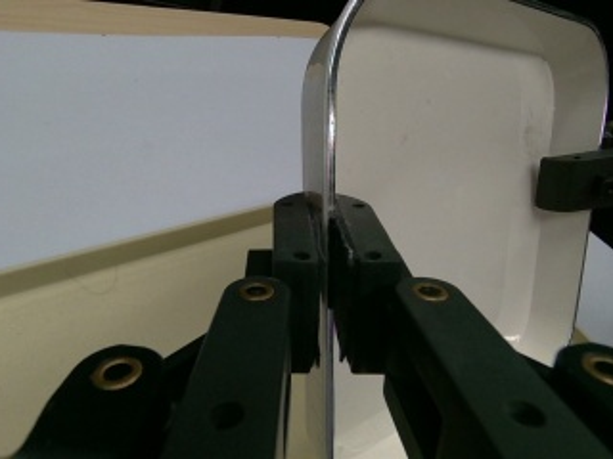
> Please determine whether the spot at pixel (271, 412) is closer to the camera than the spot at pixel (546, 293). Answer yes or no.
yes
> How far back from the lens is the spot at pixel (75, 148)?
25.7 cm
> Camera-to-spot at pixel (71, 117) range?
27.3 cm
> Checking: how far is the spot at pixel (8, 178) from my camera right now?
22.4 cm
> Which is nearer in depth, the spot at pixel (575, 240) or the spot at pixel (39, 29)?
the spot at pixel (575, 240)
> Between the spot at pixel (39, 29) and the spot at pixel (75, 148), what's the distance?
14.7 cm
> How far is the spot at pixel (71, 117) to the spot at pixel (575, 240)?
30.0 cm
